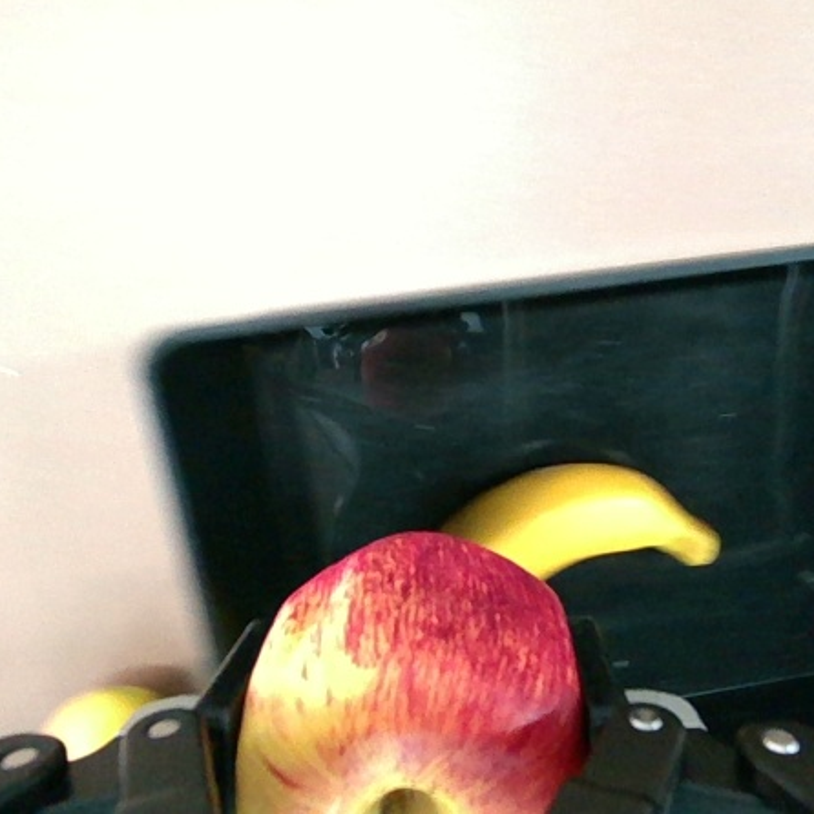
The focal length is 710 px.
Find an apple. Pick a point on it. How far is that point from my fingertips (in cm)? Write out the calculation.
Where the fingertips would meet: pixel (424, 651), depth ≈ 16.4 cm
Apple: pixel (411, 678), depth ≈ 12.3 cm
Forward = object depth - fingertip depth = 12.3 - 16.4 = -4.1 cm
Right of the fingertips ≈ 0.0 cm
Down from the fingertips ≈ -1.1 cm
Straight-line distance = √(forward² + right² + down²) = √((-4.1)² + 0.0² + (-1.1)²) = 4.2 cm
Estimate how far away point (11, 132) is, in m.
0.269
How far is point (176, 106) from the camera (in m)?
0.273
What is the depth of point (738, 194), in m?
0.303
